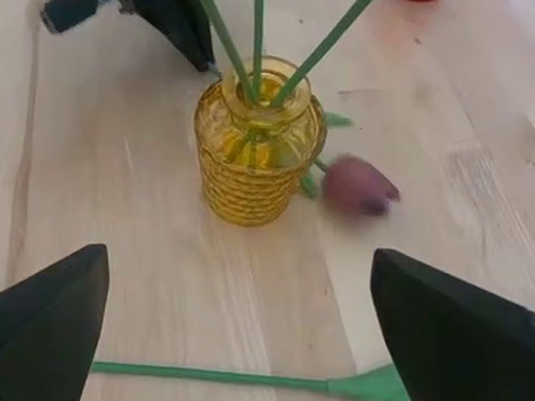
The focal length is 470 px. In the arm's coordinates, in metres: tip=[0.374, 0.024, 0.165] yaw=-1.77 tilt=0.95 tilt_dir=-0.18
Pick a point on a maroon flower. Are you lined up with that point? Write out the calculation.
Maroon flower: at (358, 187)
Going straight down, the gripper lands at: (231, 392)
Gap right in the picture ≈ 0.085 m
Gap up in the picture ≈ 0.119 m
Picture right, in the arm's axes = (cos(yaw), sin(yaw)) = (cos(-1.77), sin(-1.77)) = (-0.198, -0.980)
Picture up, in the arm's axes = (-sin(yaw), cos(yaw)) = (0.980, -0.198)
Move = gap right * picture right + gap up * picture up = 0.085 * (-0.198, -0.980) + 0.119 * (0.980, -0.198) = (0.100, -0.107) m
Goal = tip + move = (0.374, 0.024) + (0.100, -0.107) = (0.474, -0.083) m
Length of the move = sqrt(0.100^2 + (-0.107)^2) = 0.146 m
Lined up (within 0.02 m)? 0.146 >= 0.02, so no
